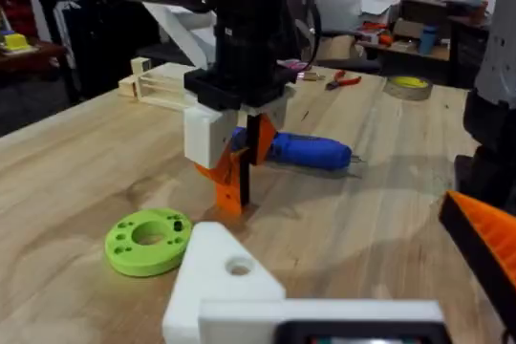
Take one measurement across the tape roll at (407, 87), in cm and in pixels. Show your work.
Real size ≈ 10.4 cm
Edge pixels: (384, 87), (431, 87)
Size in the image = 431 − 384 = 47 px
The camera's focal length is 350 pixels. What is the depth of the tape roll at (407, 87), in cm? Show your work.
Distance from the camera = focal length × real size / size in the image = 350 × 10.4 / 47 = 77.4 cm
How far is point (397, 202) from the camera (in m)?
0.469
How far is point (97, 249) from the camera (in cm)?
37.1
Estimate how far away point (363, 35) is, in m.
2.189
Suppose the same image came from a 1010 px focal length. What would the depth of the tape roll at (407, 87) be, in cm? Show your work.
Distance from the camera = focal length × real size / size in the image = 1010 × 10.4 / 47 = 223.5 cm
